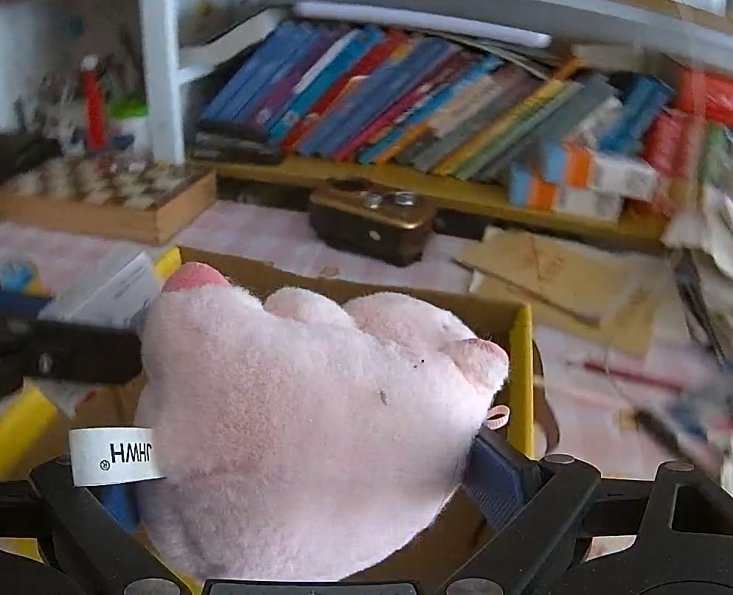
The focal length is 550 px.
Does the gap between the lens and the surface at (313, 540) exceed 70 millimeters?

yep

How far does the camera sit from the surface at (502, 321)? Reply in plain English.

From where the picture was taken, the surface at (502, 321) is about 333 millimeters away.

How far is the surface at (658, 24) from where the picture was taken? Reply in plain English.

The surface at (658, 24) lies at roughly 556 millimeters from the camera.

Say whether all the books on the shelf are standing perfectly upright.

No, many are leaning.

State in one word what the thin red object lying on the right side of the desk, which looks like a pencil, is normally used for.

Writing

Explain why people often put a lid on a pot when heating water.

A lid keeps heat and steam in, so the water boils faster.

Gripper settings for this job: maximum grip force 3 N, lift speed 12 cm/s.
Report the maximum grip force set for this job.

3 N

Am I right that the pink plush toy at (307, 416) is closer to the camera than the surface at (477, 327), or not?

yep

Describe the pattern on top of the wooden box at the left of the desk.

It has a checkered pattern of light and dark squares.

